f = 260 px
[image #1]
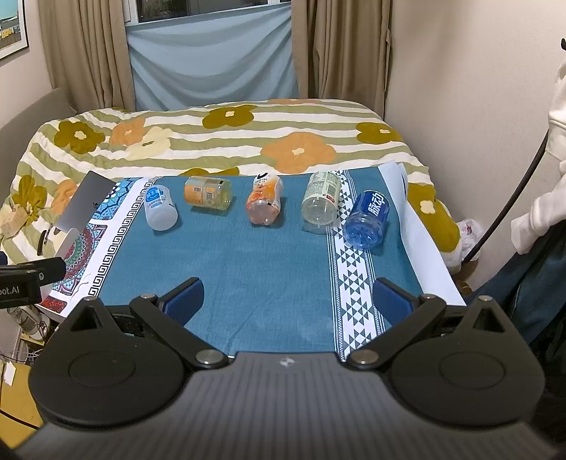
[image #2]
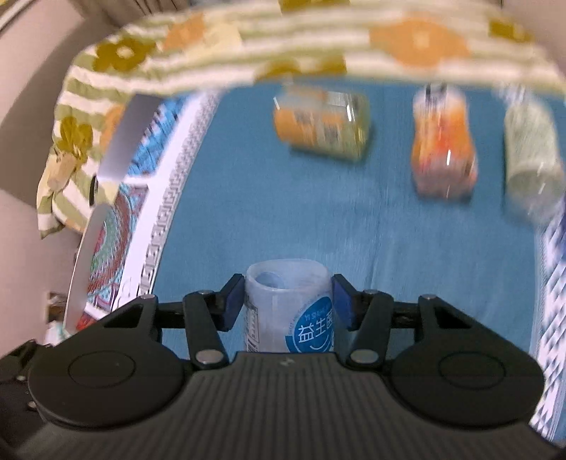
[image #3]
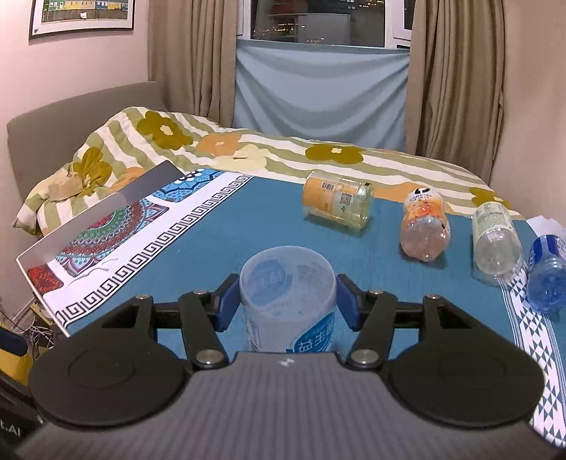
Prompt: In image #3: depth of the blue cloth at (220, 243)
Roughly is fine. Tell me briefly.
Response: Roughly 30 cm.

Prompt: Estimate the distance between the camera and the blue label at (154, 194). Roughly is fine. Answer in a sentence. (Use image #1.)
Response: It's about 46 cm away.

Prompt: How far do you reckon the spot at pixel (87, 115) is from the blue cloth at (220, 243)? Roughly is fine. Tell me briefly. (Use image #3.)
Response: 135 cm

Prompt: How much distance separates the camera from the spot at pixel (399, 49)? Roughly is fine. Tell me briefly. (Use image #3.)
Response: Around 123 cm.

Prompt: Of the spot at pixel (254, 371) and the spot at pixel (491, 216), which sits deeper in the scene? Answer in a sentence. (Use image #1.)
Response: The spot at pixel (491, 216) is further.

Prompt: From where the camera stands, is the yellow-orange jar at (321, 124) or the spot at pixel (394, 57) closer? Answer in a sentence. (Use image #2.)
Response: The yellow-orange jar at (321, 124) is the nearer one.

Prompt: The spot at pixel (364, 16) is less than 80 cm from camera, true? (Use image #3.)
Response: Nope.

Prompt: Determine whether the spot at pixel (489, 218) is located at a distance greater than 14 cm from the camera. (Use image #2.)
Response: Yep.

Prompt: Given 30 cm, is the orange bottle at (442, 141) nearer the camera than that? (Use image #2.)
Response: Yep.

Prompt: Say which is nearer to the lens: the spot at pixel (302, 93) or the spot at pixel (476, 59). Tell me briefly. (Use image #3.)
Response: Going with the spot at pixel (476, 59).

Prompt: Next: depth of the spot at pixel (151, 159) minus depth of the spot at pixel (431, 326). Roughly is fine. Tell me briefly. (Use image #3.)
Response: 99 cm behind.

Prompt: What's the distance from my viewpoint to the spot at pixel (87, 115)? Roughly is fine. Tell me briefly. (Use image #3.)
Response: Estimated at 103 cm.

